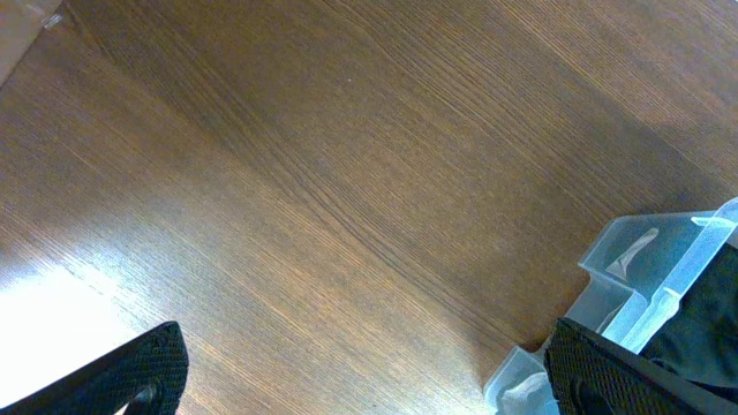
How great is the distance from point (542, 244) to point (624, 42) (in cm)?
21.8

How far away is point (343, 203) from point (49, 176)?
0.302 metres

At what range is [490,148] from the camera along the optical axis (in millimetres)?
374

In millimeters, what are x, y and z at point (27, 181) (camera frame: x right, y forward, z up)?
(-351, 379, 28)

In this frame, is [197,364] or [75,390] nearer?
[75,390]

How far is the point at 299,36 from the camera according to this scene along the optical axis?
37.0 centimetres

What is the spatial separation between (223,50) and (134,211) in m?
0.187

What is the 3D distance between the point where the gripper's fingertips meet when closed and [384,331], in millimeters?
302

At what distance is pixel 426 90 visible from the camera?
372mm

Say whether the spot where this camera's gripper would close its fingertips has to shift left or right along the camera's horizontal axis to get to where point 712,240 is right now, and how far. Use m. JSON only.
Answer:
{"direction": "right", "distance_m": 0.223}

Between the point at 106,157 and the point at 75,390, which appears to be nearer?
the point at 75,390

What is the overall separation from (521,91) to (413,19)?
0.425 ft

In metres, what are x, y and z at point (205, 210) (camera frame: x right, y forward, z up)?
(-0.167, 0.378, -0.002)

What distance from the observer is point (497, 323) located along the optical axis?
1.251ft

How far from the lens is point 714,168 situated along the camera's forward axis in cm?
37.3

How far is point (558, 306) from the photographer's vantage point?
38.0 cm

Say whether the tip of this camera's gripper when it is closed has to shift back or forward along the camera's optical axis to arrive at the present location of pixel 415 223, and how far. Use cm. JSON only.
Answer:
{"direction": "forward", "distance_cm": 28.2}

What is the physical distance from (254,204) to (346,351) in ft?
0.579

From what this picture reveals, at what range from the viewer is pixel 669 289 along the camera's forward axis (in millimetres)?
244

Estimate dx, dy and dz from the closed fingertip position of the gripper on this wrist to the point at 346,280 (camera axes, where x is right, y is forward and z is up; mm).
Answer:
(-23, 285, -40)

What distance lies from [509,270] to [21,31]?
53.5 centimetres

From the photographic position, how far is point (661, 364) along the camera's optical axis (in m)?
0.269

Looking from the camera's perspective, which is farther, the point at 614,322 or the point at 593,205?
the point at 593,205

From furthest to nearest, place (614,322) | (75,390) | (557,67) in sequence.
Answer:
(557,67), (614,322), (75,390)

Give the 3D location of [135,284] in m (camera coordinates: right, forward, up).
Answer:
(-0.242, 0.382, -0.078)

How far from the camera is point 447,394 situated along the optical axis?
1.263 feet

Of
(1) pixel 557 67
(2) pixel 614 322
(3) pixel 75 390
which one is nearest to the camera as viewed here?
(3) pixel 75 390
